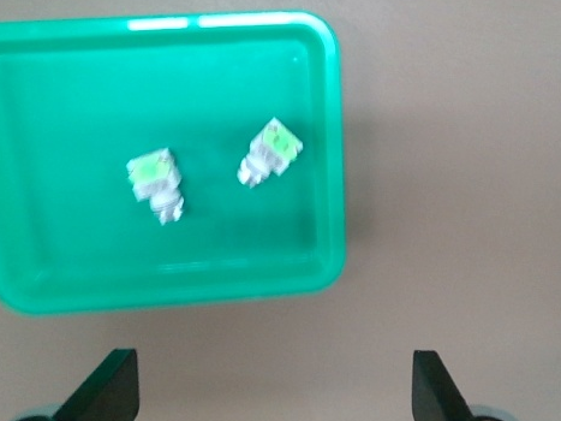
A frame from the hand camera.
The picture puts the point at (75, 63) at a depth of 16.3 inches.
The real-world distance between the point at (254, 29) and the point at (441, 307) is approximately 13.7 inches.
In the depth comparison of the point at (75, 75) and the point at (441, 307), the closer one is the point at (75, 75).
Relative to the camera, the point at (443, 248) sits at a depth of 19.1 inches.
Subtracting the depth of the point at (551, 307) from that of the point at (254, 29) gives -4.9 inches.
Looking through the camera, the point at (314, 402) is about 21.2 inches away.
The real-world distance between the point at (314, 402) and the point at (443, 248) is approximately 9.0 inches.
